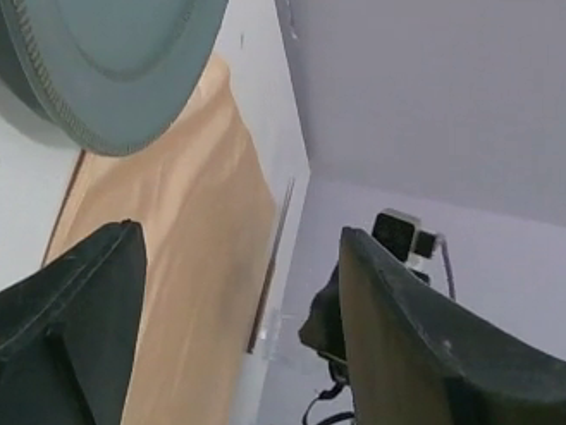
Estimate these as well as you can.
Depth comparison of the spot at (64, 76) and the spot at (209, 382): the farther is the spot at (209, 382).
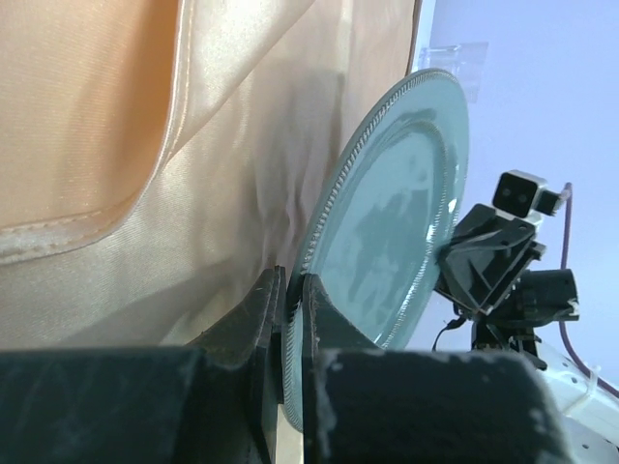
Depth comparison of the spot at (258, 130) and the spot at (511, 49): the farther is the spot at (511, 49).
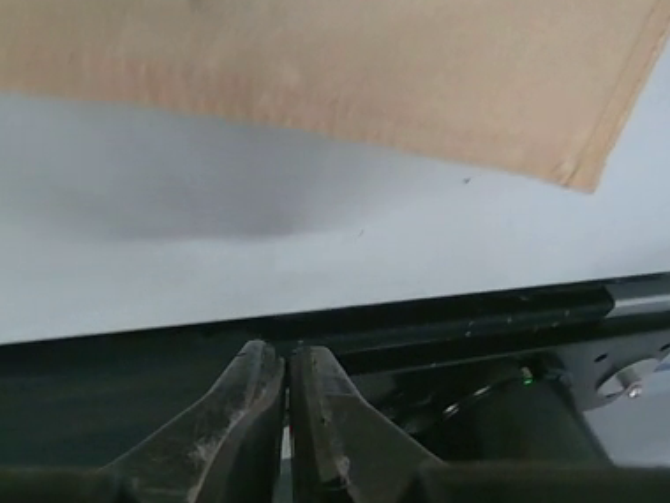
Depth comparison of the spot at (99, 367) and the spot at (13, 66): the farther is the spot at (99, 367).
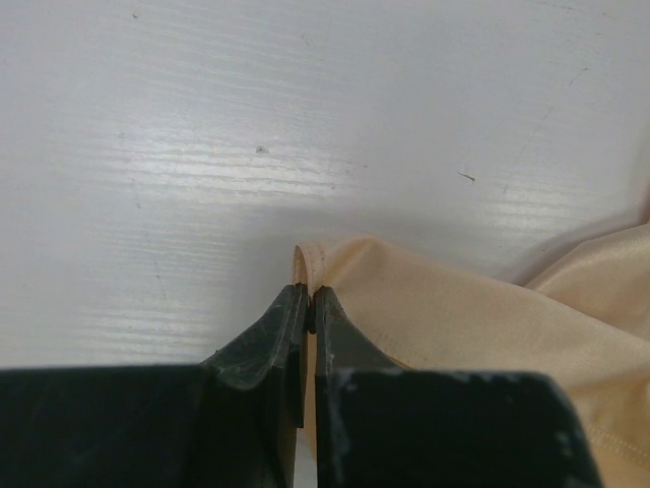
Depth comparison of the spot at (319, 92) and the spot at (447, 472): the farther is the spot at (319, 92).
